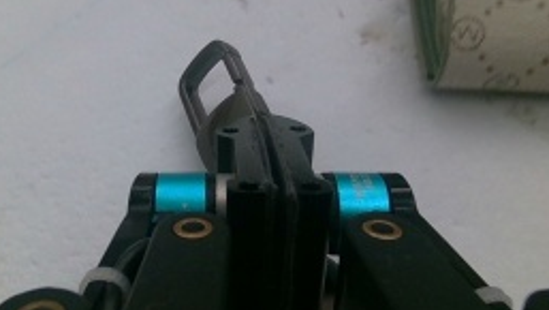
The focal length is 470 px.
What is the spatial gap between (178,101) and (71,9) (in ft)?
0.213

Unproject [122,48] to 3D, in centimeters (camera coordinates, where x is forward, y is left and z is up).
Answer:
(15.7, 5.3, 3.8)

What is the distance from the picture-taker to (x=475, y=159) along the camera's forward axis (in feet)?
0.443

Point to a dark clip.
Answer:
[221, 99]

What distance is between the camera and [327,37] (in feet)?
0.524

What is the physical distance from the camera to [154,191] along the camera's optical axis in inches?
3.48

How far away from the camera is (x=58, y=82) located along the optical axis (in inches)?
5.88

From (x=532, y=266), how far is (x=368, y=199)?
0.056 meters

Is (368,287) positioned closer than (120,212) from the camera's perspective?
Yes

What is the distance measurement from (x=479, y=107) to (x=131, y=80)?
0.108m

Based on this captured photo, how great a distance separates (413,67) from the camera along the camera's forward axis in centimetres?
15.3

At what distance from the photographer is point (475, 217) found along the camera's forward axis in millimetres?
126

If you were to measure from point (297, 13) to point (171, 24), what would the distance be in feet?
0.148

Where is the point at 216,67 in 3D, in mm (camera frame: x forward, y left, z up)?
(153, 20, 29)

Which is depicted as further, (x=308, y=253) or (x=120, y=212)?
(x=120, y=212)

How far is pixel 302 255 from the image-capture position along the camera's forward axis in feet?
0.274

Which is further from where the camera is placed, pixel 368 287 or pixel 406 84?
pixel 406 84

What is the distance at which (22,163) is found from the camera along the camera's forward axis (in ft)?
0.435
